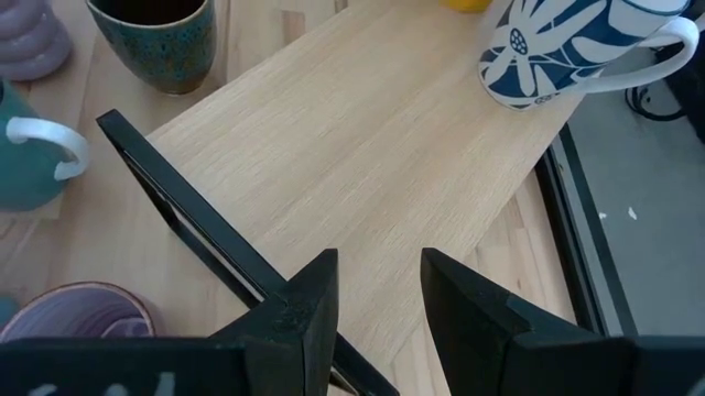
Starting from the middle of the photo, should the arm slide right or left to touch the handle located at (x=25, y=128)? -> left
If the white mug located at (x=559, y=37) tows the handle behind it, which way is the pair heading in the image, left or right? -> right
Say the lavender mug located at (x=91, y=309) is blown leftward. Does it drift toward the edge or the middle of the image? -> the edge
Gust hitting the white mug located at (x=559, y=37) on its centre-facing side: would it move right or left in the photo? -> right
